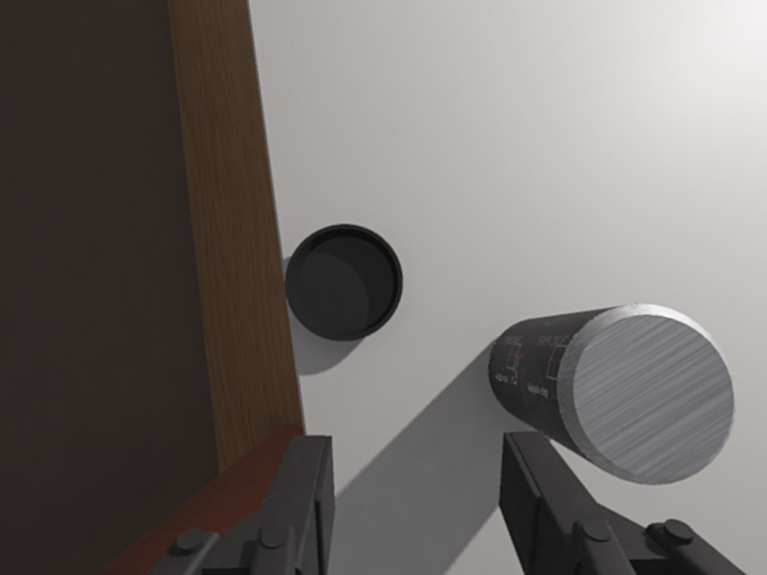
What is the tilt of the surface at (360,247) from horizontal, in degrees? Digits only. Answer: 0
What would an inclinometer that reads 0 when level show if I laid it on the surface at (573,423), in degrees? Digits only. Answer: 44
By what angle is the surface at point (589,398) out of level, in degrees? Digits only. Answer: 0
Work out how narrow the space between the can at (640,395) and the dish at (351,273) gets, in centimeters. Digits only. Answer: 6
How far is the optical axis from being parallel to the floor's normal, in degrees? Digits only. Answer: 7
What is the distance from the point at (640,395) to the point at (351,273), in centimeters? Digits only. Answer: 18
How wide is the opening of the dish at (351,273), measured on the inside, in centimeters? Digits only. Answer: 7
